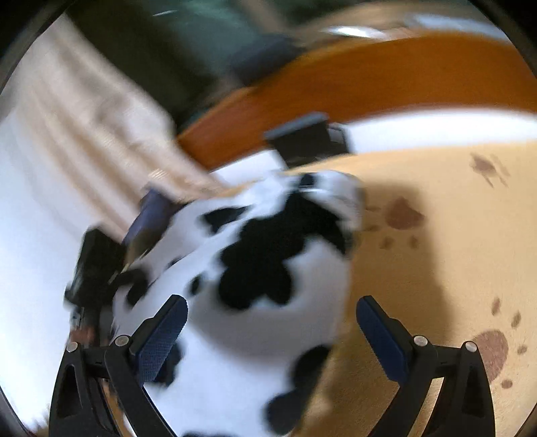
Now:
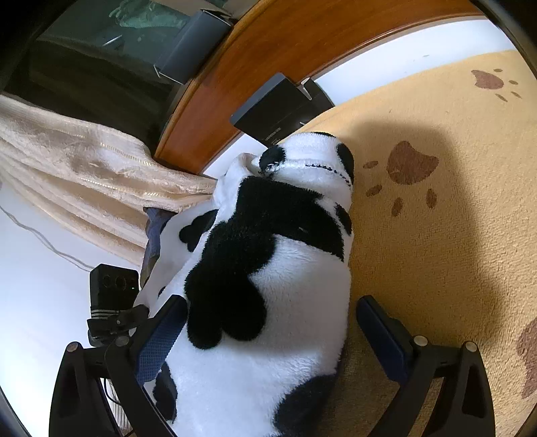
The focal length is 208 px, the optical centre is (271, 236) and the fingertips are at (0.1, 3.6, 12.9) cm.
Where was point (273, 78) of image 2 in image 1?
[314, 114]
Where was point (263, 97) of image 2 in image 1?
[302, 128]
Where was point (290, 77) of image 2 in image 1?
[327, 118]
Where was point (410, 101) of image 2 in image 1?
[415, 167]
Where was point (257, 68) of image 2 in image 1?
[303, 100]
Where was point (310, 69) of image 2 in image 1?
[346, 117]
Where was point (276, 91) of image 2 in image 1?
[315, 126]
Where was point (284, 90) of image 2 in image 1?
[319, 127]
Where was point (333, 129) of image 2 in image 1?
[351, 173]
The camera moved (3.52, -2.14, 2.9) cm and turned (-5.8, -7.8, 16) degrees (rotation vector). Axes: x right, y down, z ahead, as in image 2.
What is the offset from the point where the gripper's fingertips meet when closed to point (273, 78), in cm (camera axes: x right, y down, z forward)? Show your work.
Same point in image 1: (314, 114)
Lens distortion: large, but it mostly cancels out here
Without the rotation = (314, 114) rotated by (5.8, 7.8, -16) degrees = (306, 68)
Disparity in x = 306 - 273 = 33 px
Pixels from centre = 306 - 271 = 35 px
Depth = (focal length · move right - pixels from centre · move ahead) / disparity = (208 · 3.52 - 35 · 2.9) / 33 = (732.16 - 101.5) / 33 = 630.66 / 33 = 19.1 cm
Right of the camera ≈ 0.2 cm
Down from the camera ≈ -18.3 cm
From the fingertips = (right, down, depth) - fingertips = (0.2, -18.3, 19.1) - (0.1, 3.6, 12.9) = (0.1, -21.9, 6.2) cm
Is that point where the fingertips would close? no
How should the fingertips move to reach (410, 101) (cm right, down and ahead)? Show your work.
Same point in image 1: (415, 167)
Lens distortion: too large to triangulate
Depth by eye ≈ 12.7 cm
Right of the camera ≈ 12.8 cm
Down from the camera ≈ -12.3 cm
From the fingertips = (right, down, depth) - fingertips = (12.8, -12.3, 12.7) - (0.1, 3.6, 12.9) = (12.7, -15.9, -0.2) cm
Is that point where the fingertips would close? no
